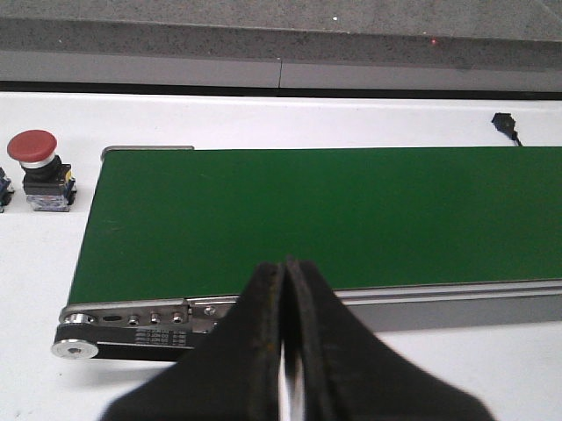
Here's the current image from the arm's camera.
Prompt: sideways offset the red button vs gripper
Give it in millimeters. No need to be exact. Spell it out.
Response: left two hundred ten millimetres

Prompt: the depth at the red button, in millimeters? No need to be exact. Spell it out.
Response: three hundred seventy-four millimetres

